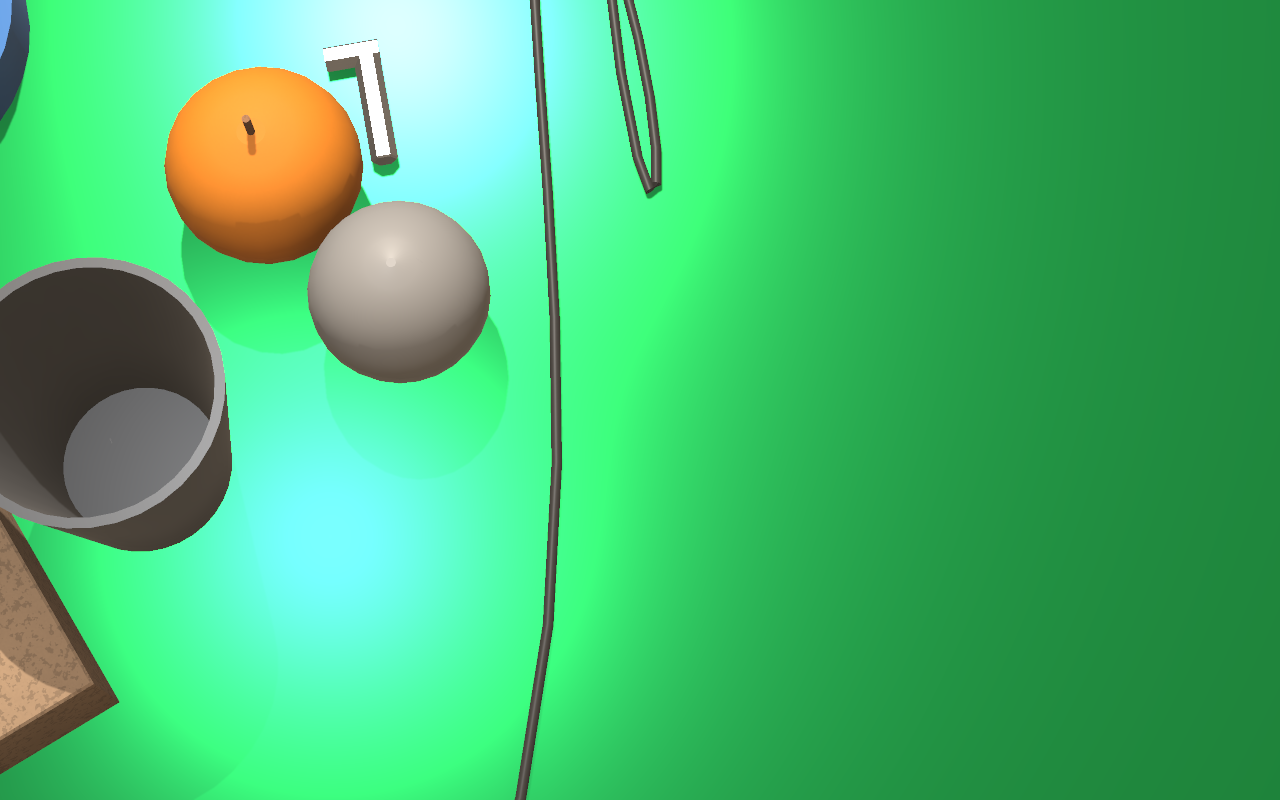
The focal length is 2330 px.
Query: Edge to edge, how wide is the ball?
Result: 6 centimeters.
Query: Next, the distance between the ball seen at x=399, y=292 and the hex key seen at x=369, y=94.
Result: 10 centimeters.
Query: In this picture, how far from the camera is the hex key?
Result: 77 centimeters.
Query: What's the depth to the cup?
Result: 74 centimeters.
